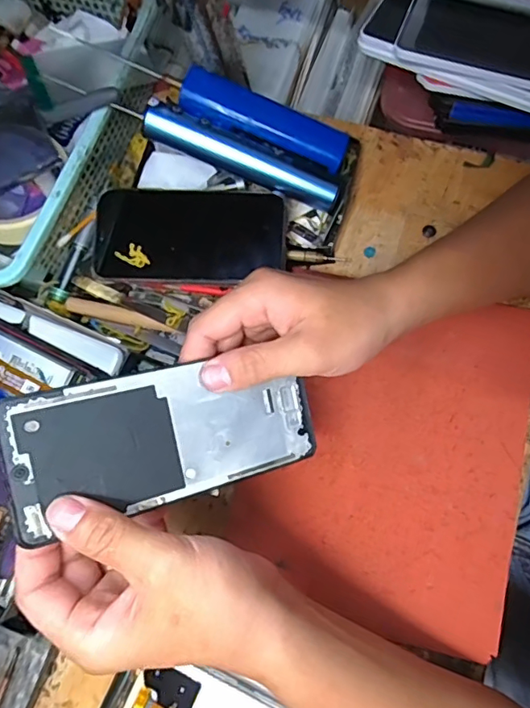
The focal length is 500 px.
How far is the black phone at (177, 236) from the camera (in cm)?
40.2
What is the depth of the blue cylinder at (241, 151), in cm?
39.1
